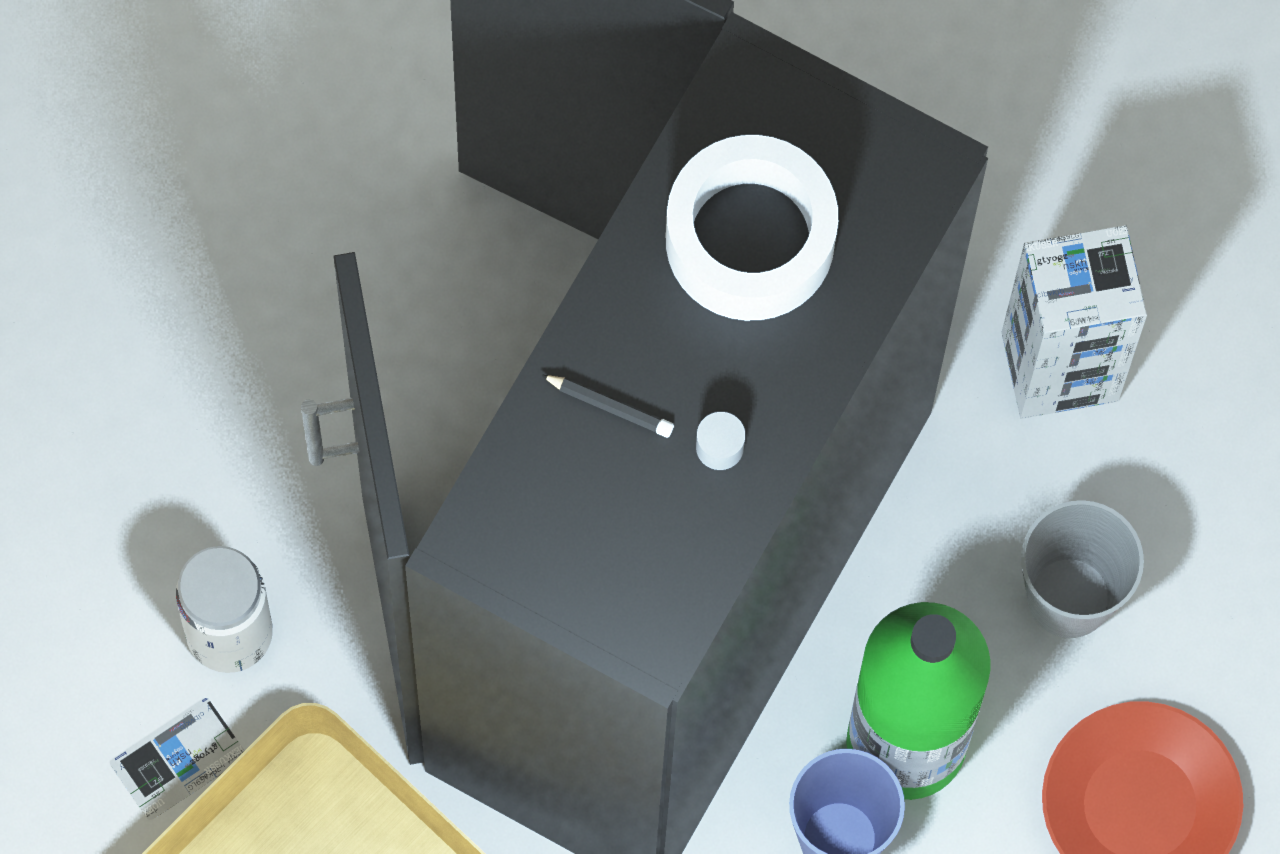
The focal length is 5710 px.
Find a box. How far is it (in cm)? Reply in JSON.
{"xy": [1073, 321], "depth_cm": 402.3}
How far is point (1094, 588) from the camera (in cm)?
418.7
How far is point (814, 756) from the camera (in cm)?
415.3
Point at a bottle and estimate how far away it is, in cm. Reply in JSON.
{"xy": [920, 694], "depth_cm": 390.0}
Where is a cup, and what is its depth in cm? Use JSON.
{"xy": [846, 804], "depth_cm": 413.9}
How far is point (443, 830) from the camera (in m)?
4.090
